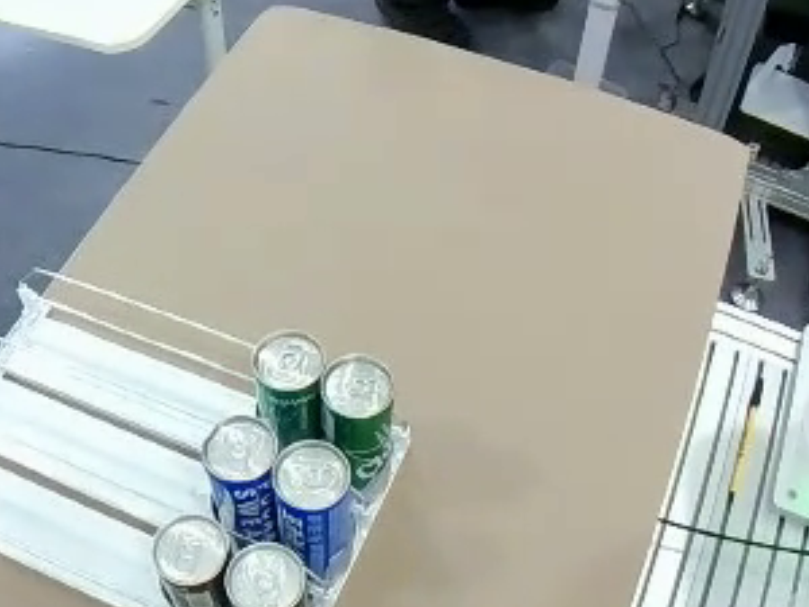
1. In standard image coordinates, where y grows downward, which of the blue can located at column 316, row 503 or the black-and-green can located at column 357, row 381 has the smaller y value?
The black-and-green can.
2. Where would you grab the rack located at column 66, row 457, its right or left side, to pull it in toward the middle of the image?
Right.
